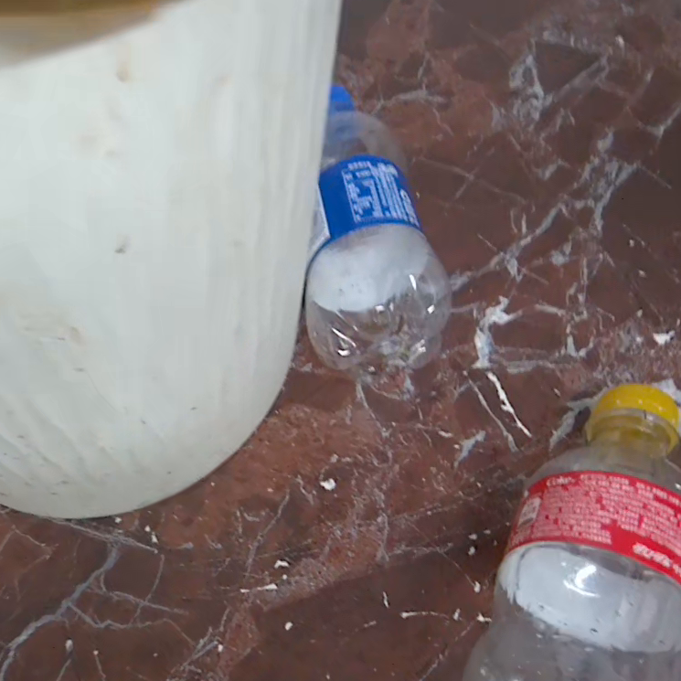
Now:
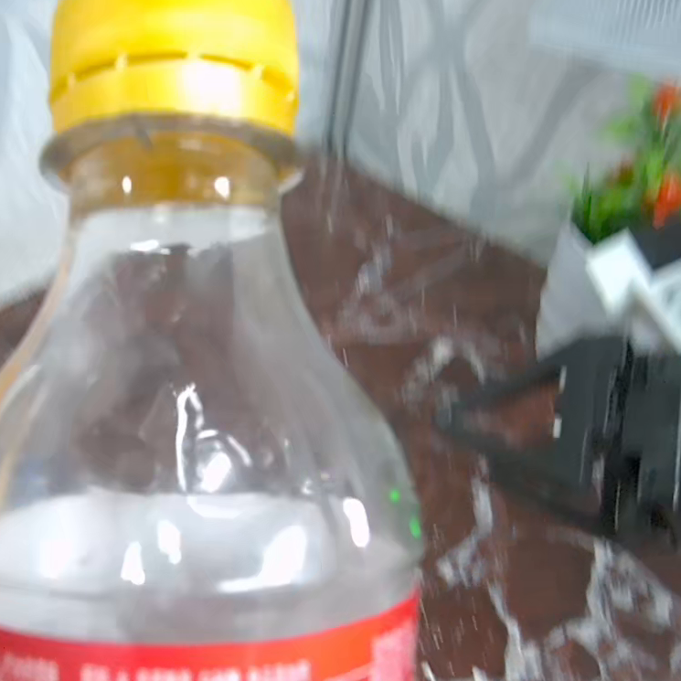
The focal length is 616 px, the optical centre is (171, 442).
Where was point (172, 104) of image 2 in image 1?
moved
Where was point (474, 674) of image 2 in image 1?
out of view
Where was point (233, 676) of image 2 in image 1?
moved
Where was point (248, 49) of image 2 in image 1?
moved
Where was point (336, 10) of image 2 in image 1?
out of view
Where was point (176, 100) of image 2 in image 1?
moved
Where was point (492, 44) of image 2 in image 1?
out of view
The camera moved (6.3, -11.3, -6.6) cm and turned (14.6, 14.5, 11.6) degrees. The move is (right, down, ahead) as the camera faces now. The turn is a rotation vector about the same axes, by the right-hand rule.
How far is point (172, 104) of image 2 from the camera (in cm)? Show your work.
Same point in image 1: it moved, so can't triangulate
Depth ≈ 6.8 cm
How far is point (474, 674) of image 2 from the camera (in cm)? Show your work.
Same point in image 1: out of view, so can't triangulate
Depth ≈ 38.4 cm
